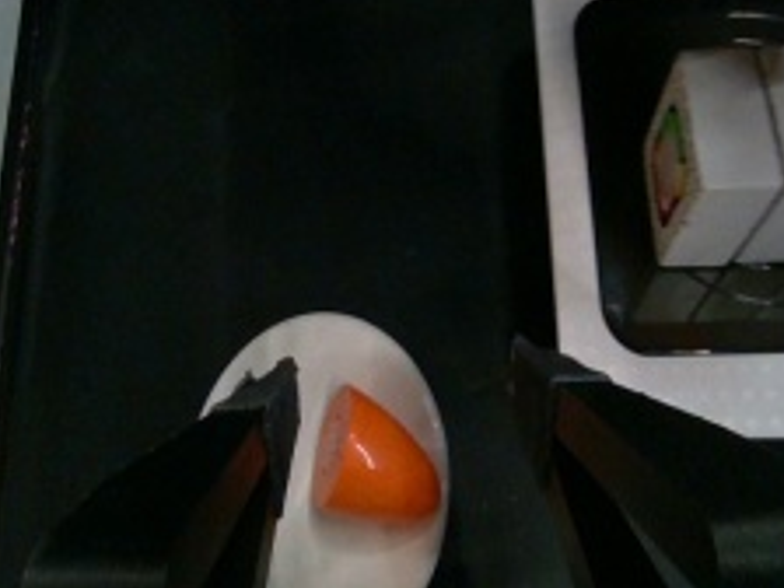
camera depth of the carrot @ (365, 463) (centimeters) ... 18.6
the carrot @ (365, 463) len (centimeters) ... 4.0
